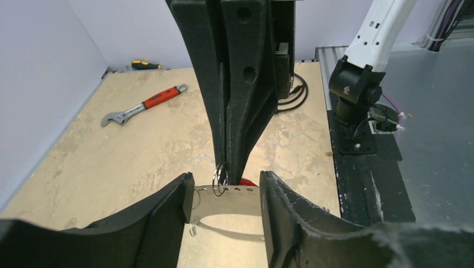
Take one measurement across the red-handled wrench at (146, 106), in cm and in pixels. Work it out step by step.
Actual span ≈ 25.5 cm
Opposite edges: (101, 125), (187, 89)
Span in pixels = sqrt((187 - 101)^2 + (125 - 89)^2) = 93 px
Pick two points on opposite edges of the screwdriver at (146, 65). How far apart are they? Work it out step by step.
Actual span ≈ 10.6 cm
Opposite edges: (131, 65), (160, 65)
Span in pixels = 160 - 131 = 29 px
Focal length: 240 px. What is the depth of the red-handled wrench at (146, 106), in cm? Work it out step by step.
Depth = focal length * actual span / span in pixels = 240 * 25.5 / 93 = 65.8 cm
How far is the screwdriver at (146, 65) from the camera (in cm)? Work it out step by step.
Depth = focal length * actual span / span in pixels = 240 * 10.6 / 29 = 87.7 cm
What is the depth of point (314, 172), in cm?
47.4
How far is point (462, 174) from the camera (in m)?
0.419
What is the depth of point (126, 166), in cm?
55.3
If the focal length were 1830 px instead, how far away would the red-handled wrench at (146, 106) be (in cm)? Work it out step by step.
Depth = focal length * actual span / span in pixels = 1830 * 25.5 / 93 = 501.8 cm
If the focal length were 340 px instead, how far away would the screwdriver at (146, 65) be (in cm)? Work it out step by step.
Depth = focal length * actual span / span in pixels = 340 * 10.6 / 29 = 124.3 cm
